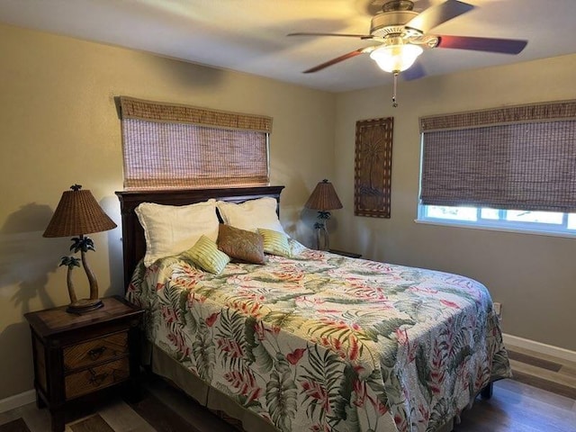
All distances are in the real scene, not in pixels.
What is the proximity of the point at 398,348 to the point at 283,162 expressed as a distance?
2676 millimetres

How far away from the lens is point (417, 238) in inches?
154

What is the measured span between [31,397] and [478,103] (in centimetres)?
406

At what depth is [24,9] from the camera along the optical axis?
7.01 feet

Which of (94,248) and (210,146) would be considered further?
(210,146)

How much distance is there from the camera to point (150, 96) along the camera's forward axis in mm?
2982

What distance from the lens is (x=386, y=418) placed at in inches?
58.2

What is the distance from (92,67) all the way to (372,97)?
8.78ft

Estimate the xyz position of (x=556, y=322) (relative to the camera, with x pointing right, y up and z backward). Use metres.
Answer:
(2.15, -0.86, -3.12)

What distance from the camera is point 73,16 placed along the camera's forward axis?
7.35 feet

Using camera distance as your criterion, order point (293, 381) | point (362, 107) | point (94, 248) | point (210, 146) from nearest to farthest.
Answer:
point (293, 381), point (94, 248), point (210, 146), point (362, 107)

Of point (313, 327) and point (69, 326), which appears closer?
point (313, 327)

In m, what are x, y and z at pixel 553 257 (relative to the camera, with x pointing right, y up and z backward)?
(2.12, -0.33, -3.11)

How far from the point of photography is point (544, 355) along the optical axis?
3145mm

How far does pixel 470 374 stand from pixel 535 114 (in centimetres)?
213

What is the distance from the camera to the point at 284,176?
4.06 m

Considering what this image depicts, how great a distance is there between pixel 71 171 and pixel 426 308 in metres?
2.40

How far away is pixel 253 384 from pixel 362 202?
9.12 ft

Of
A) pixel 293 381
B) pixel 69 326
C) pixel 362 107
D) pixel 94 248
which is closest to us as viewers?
pixel 293 381

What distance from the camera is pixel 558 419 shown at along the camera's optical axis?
231 cm

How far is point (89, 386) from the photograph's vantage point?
2.33 metres

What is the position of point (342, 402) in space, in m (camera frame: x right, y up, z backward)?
(0.22, -0.75, -1.56)

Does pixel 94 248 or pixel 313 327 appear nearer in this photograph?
pixel 313 327
